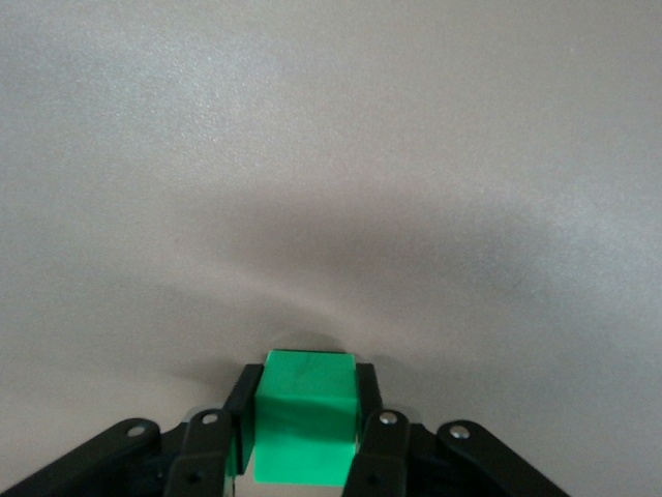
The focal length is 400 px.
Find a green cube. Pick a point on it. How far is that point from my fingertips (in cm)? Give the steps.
Where the fingertips would meet: pixel (308, 404), depth ≈ 16.4 cm
Green cube: pixel (303, 431), depth ≈ 12.6 cm
Forward = object depth - fingertip depth = 12.6 - 16.4 = -3.8 cm
Right of the fingertips ≈ 0.1 cm
Down from the fingertips ≈ -0.6 cm
Straight-line distance = sqrt(forward^2 + right^2 + down^2) = sqrt((-3.8)^2 + 0.1^2 + (-0.6)^2) = 3.8 cm
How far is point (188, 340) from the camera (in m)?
0.15
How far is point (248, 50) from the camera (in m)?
0.14
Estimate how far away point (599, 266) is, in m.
0.15
